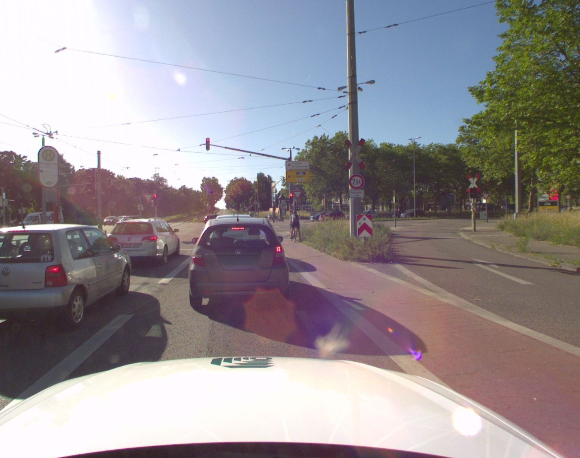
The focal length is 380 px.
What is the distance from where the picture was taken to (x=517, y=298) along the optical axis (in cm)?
749

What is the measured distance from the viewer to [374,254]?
42.6 feet

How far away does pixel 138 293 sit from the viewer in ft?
23.7

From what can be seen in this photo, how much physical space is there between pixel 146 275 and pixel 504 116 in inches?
793

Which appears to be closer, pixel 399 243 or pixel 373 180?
pixel 399 243

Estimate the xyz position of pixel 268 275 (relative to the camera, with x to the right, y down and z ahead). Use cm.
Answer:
(-38, 73, 600)

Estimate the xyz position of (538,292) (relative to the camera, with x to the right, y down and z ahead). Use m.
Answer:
(4.70, 1.20, 8.10)

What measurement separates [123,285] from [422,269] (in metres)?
7.85

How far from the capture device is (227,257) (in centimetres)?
592

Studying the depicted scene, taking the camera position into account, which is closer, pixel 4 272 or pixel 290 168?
pixel 4 272

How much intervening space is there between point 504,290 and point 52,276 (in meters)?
8.24

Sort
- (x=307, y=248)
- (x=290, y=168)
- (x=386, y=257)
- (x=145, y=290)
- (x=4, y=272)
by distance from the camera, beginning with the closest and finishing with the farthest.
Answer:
1. (x=4, y=272)
2. (x=145, y=290)
3. (x=386, y=257)
4. (x=307, y=248)
5. (x=290, y=168)

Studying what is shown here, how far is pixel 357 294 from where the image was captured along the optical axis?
296 inches

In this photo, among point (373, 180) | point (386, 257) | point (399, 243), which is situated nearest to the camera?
point (386, 257)

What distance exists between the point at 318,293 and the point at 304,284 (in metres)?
1.03

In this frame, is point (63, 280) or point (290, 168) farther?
point (290, 168)

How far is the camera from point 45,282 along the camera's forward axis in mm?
4491

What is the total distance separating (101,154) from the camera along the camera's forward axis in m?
13.7

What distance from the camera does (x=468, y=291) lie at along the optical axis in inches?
315

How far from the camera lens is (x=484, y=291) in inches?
316

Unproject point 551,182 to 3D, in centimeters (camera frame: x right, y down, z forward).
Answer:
(1535, -284, 2501)

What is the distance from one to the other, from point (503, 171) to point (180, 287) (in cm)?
4223

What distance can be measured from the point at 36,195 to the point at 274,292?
6625 centimetres
